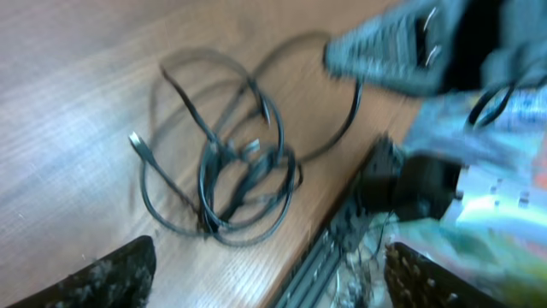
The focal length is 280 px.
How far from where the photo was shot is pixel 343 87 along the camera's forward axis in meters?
0.525

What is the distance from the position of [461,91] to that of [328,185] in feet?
1.027

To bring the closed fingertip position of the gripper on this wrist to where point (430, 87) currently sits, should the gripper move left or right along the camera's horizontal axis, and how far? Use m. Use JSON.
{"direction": "right", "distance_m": 0.095}

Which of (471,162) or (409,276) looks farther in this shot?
(471,162)

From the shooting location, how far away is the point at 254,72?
1.371 ft

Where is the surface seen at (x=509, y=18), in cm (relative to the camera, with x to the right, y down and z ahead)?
(12.5, -7.2, 14.6)

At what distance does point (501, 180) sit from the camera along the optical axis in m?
0.347

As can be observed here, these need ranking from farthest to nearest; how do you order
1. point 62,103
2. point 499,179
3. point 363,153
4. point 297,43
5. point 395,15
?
point 363,153, point 297,43, point 499,179, point 62,103, point 395,15

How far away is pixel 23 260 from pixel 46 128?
0.122m

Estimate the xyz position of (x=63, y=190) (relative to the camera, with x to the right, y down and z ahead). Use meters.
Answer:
(-0.207, 0.035, 0.270)

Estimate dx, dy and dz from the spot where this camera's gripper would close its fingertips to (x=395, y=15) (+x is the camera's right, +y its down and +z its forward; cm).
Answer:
(7.4, -11.8, 7.2)

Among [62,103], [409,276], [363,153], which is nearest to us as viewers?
[409,276]

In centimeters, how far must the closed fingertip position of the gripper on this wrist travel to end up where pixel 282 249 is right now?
31.7

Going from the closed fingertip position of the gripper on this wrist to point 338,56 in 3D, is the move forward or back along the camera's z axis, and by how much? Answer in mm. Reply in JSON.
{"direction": "forward", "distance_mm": 81}

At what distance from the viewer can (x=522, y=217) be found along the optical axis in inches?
12.25

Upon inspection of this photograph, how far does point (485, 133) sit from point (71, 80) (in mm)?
1029

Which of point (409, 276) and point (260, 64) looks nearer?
point (409, 276)

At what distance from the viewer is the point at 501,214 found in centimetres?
31.9

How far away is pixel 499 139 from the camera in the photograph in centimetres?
83.1

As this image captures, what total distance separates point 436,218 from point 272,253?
0.721 feet

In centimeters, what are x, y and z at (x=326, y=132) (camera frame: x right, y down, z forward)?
(8.9, -3.8, 48.0)

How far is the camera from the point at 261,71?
0.426m

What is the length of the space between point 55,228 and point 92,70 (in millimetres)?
167

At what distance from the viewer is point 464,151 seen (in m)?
0.922

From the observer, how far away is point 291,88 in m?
0.453

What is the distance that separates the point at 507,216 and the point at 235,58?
39.7 centimetres

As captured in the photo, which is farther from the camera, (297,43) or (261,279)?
(297,43)
